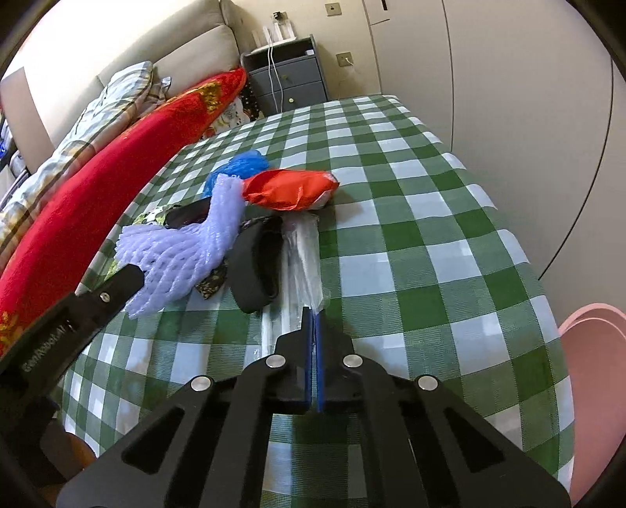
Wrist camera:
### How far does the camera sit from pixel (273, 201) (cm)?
15.9

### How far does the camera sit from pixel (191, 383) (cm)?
6.3

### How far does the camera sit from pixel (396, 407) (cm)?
5.6

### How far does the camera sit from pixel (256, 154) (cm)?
25.3

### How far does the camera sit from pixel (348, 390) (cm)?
6.9

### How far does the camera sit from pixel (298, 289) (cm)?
14.8

